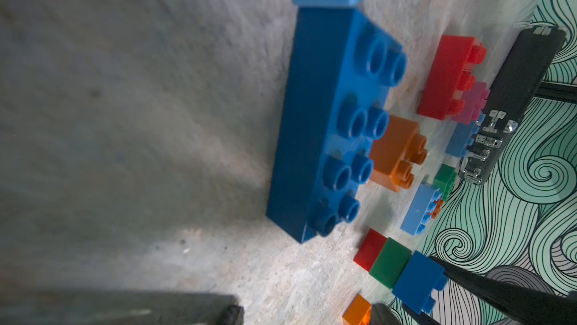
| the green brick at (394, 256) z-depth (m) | 0.174 |
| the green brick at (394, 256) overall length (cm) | 3.1 |
